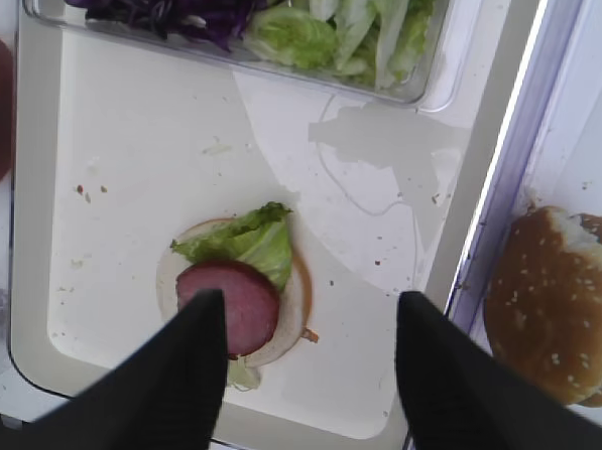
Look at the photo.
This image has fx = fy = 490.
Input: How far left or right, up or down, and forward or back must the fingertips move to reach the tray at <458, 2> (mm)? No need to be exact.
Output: right by 72 millimeters / up by 72 millimeters / forward by 160 millimeters
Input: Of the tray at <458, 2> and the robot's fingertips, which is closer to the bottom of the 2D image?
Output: the robot's fingertips
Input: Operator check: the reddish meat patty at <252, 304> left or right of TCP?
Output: left
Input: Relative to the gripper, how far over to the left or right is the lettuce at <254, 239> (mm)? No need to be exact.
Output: left by 30 millimeters
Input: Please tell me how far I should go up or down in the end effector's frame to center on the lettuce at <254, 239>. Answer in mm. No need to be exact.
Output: down by 44 millimeters
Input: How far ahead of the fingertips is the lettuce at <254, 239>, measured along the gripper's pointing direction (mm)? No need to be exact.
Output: 134 millimeters
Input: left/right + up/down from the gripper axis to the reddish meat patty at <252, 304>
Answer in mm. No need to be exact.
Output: left by 32 millimeters / down by 80 millimeters
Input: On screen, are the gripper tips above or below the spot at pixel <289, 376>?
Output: above
